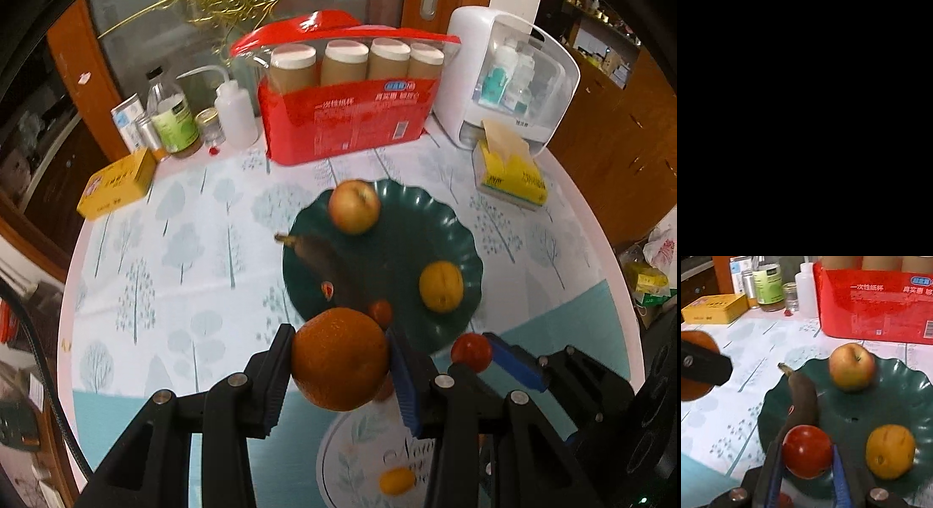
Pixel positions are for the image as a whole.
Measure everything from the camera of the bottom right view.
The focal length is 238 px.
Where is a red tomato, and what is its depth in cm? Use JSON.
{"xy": [806, 446], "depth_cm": 11.3}
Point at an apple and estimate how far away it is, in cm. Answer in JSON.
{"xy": [851, 367], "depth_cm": 30.3}
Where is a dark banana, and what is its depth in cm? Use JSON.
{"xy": [804, 397], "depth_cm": 29.6}
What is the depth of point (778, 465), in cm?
10.1
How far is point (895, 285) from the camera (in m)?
0.346
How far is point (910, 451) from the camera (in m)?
0.208
